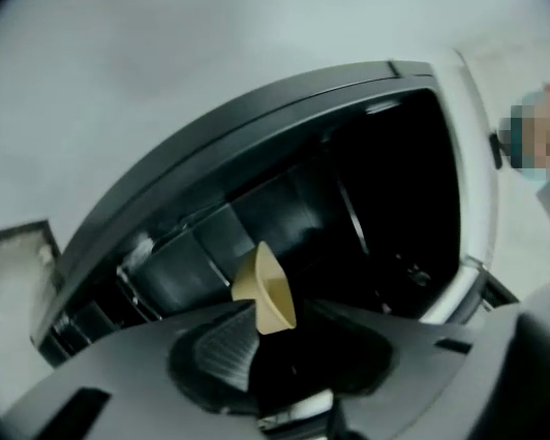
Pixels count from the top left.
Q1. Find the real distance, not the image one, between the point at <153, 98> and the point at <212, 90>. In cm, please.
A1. A straight line from the point at <153, 98> to the point at <212, 90> would be 15.9 cm long.

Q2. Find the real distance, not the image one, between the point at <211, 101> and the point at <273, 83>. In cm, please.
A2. A straight line from the point at <211, 101> to the point at <273, 83> would be 16.8 cm long.

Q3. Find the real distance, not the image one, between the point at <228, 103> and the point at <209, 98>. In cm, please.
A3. A straight line from the point at <228, 103> to the point at <209, 98> would be 5.3 cm long.

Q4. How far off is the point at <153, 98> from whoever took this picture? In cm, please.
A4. The camera is separated from the point at <153, 98> by 28.1 cm.

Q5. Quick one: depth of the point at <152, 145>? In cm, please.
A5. The point at <152, 145> appears at a camera distance of 31.1 cm.

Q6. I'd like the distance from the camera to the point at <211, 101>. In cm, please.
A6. The camera sees the point at <211, 101> at a depth of 31.9 cm.

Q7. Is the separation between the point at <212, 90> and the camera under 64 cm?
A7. yes

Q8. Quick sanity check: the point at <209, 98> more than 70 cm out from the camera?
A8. no

